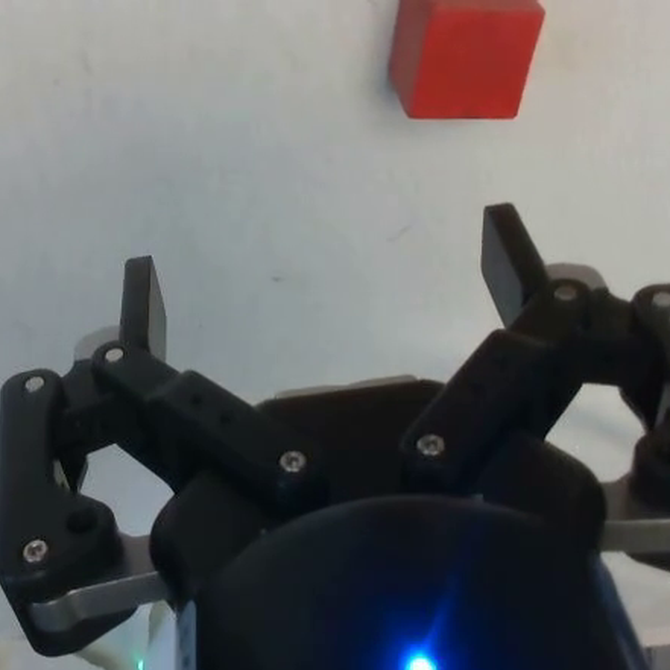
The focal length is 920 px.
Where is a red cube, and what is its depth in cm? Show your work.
Pixel: (462, 52)
Endpoints: (391, 59), (530, 59)
Span in pixels = 530 - 391 = 139 px
Actual span: about 6.4 cm
Depth = focal length * actual span / span in pixels = 920 * 6.4 / 139 = 42.4 cm
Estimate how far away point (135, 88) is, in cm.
44.9
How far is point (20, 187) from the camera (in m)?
0.483
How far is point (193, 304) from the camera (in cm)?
54.0
